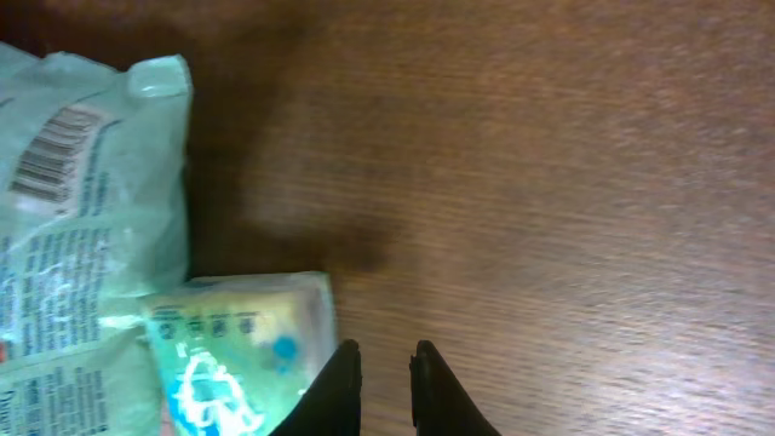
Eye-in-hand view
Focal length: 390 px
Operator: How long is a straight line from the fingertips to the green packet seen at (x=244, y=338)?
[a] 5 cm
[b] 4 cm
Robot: b
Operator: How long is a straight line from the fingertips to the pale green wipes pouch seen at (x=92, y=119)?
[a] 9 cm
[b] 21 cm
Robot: a
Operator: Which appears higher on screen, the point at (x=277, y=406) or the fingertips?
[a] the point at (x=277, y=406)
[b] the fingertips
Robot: b
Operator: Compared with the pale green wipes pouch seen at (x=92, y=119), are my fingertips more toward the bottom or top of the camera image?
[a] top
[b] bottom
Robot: b
